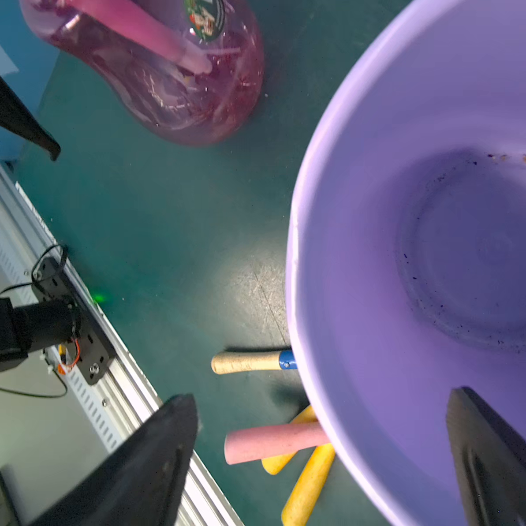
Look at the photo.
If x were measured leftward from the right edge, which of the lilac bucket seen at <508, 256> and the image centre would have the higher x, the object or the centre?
the centre
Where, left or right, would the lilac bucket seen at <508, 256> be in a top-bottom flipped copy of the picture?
right
